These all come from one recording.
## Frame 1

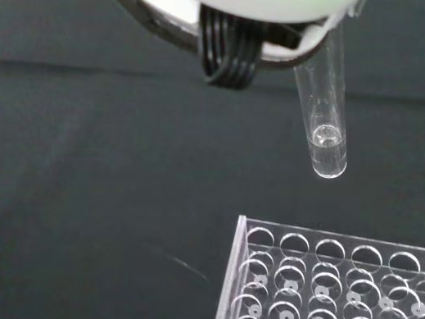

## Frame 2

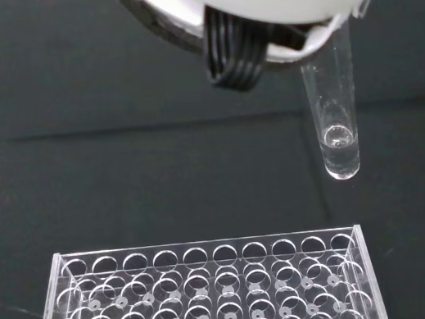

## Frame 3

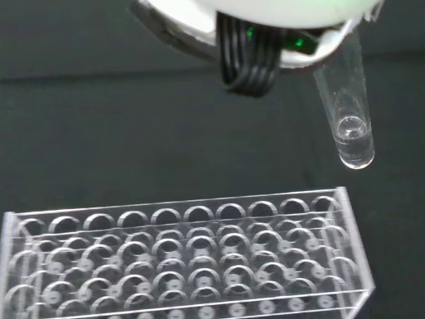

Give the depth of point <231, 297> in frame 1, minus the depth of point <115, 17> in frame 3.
-26.3 centimeters

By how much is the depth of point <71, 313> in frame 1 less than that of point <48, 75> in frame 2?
26.9 centimeters

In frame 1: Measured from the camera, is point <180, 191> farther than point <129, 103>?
no

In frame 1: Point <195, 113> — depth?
51.3 centimeters

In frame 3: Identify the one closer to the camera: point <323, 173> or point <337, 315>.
point <337, 315>

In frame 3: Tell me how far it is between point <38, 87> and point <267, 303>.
32.6 centimeters

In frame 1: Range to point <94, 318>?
39.2 centimeters

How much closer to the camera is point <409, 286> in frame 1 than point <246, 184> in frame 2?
15.0 centimeters

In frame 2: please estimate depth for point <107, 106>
62.2 centimeters

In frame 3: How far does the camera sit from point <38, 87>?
53.4 centimeters

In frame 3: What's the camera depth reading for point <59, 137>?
49.7 centimeters

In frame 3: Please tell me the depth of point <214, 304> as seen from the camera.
36.8 centimeters

